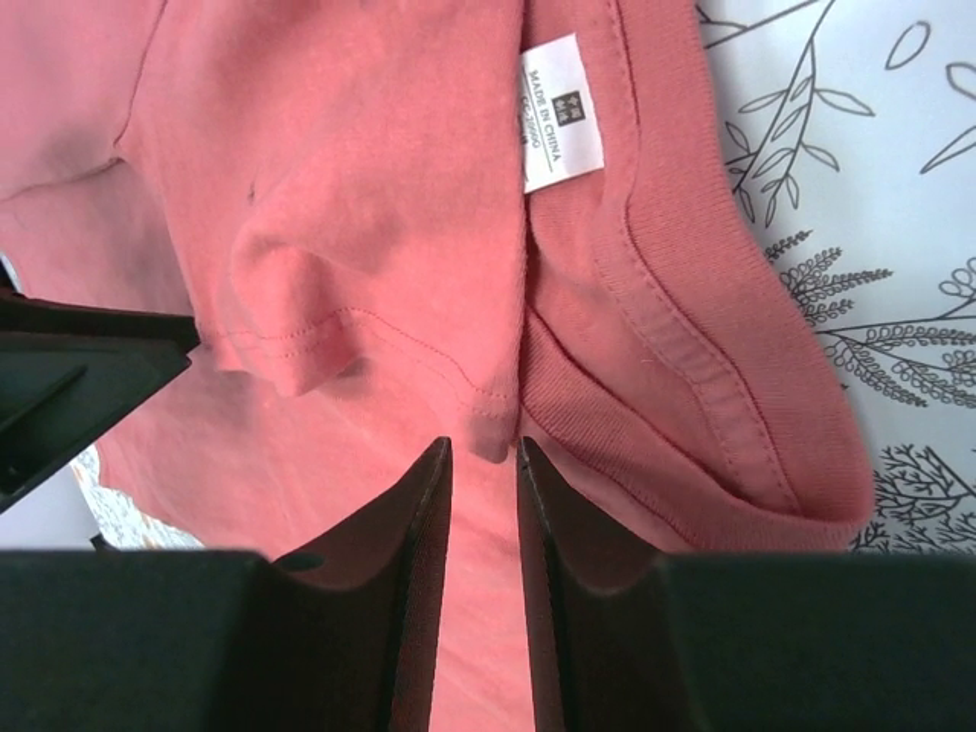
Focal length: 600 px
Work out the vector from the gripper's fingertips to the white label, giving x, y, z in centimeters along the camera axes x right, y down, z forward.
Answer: (1.6, -6.6, -3.0)
